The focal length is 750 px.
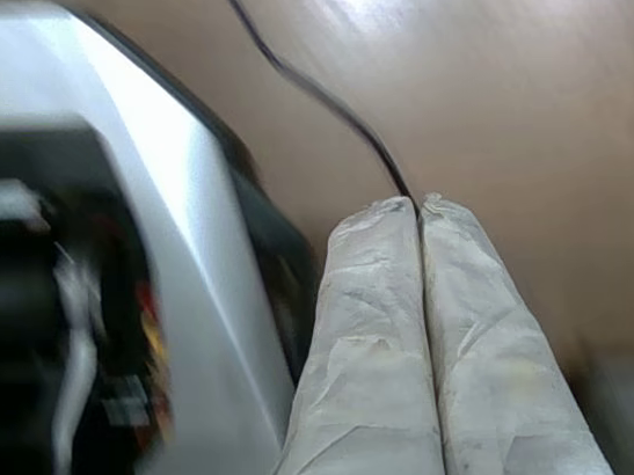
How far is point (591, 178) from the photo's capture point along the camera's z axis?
0.863 m

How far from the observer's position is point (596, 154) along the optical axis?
0.856 metres

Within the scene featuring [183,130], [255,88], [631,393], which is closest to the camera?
[183,130]

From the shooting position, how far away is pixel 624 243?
0.879 metres

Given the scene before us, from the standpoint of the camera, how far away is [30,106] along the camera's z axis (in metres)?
0.619

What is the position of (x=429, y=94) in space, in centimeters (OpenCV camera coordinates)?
(12.8, -16.0, 84.8)

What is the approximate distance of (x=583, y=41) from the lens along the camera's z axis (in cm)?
82.9

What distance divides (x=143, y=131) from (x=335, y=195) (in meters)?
0.304

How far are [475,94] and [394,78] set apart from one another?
9.4 cm

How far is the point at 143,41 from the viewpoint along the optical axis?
0.844 meters

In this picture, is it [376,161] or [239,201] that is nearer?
[239,201]

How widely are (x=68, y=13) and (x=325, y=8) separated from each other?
316 mm

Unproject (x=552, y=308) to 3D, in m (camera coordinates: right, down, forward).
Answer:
(0.288, 0.088, 0.898)

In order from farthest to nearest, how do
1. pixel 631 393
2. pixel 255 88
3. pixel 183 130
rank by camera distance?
pixel 255 88 > pixel 631 393 > pixel 183 130

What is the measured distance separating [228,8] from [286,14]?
0.064 metres

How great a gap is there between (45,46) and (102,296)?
23.2 centimetres

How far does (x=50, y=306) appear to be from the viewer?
69.7 cm

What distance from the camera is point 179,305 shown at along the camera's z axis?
650 millimetres

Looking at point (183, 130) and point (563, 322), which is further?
point (563, 322)

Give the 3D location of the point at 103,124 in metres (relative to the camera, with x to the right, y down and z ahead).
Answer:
(-0.172, -0.091, 0.620)

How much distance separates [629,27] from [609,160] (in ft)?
0.487

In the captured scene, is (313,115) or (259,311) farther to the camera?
(313,115)

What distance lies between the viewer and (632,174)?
2.823 feet
